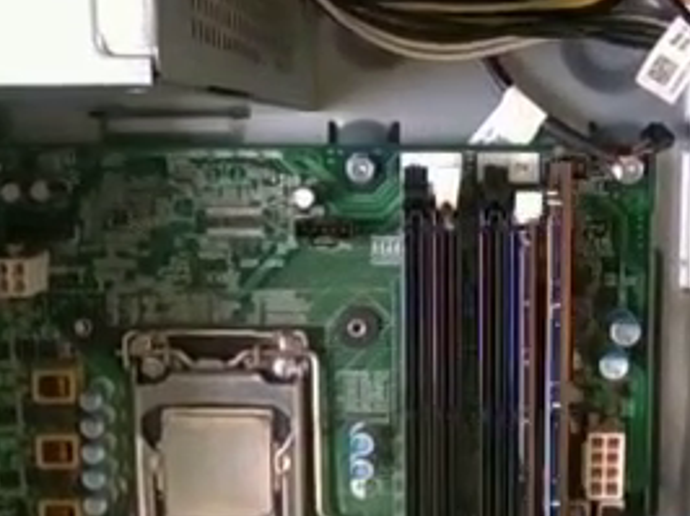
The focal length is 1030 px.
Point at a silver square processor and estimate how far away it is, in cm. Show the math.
Pixel: (214, 475)
Edges: (156, 470), (273, 470)
Span in the image = 273 − 156 = 117 px
Real span ≈ 3.2 cm
Depth = focal length × real span ÷ span in the image = 1030 × 3.2 ÷ 117 = 28.2 cm
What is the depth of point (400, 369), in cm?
28.5
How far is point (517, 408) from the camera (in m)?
0.28
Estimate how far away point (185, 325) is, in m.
0.28
